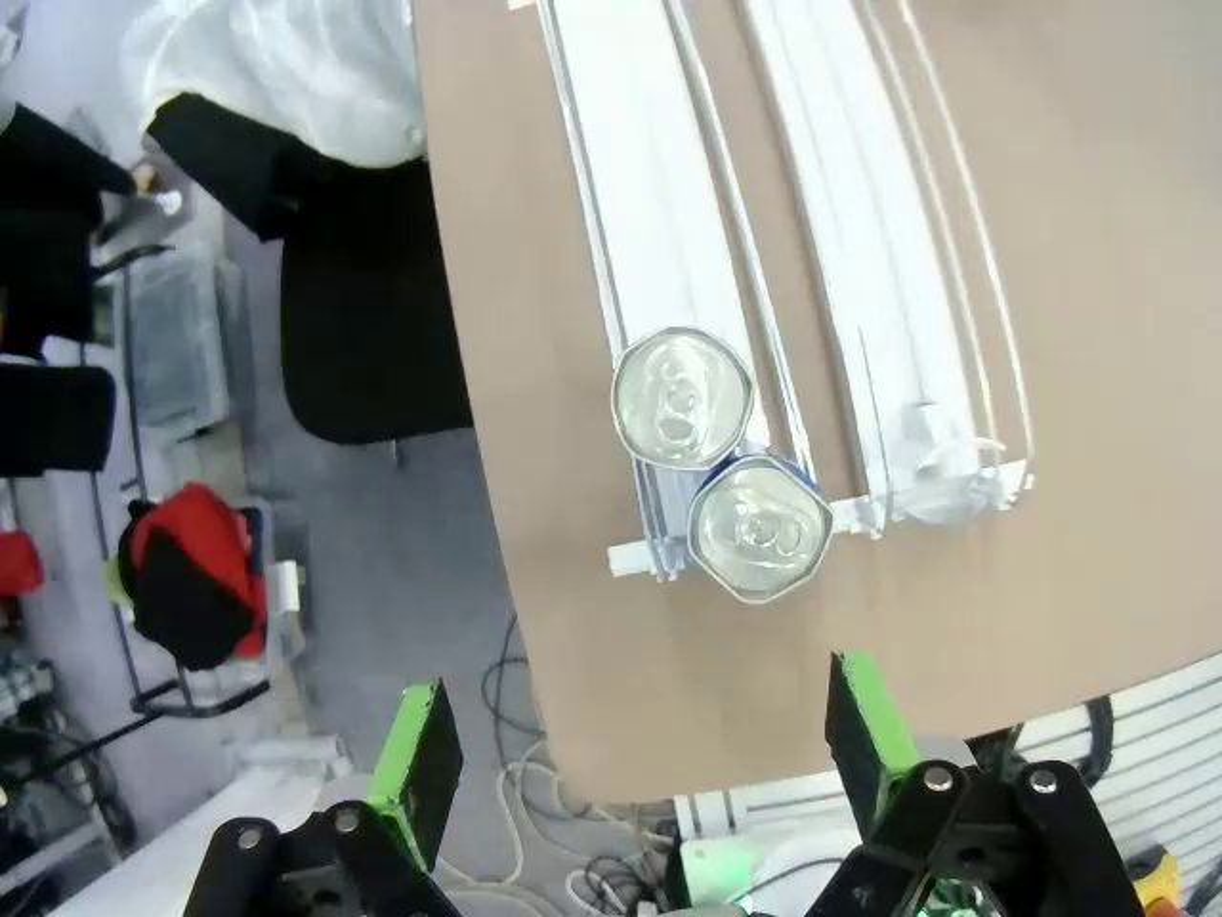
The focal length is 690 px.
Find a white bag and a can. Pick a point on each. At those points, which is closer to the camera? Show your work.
White bag: at (319, 71), depth ≈ 64.8 cm
Can: at (680, 386), depth ≈ 24.4 cm
Depths: 24.4 < 64.8
Closer to the camera: can
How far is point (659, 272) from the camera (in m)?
0.376
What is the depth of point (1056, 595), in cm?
35.9
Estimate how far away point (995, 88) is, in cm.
33.8
